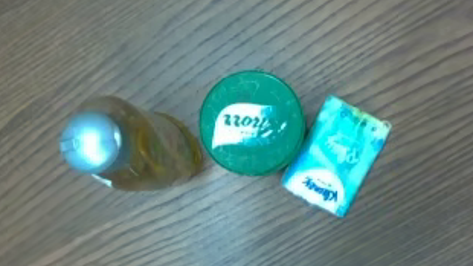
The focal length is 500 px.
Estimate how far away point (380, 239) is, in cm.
37.0
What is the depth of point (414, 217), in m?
0.365
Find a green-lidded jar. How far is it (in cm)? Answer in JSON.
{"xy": [252, 118], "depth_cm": 29.9}
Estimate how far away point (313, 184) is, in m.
0.354
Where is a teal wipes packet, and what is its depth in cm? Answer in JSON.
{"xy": [327, 171], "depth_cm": 35.2}
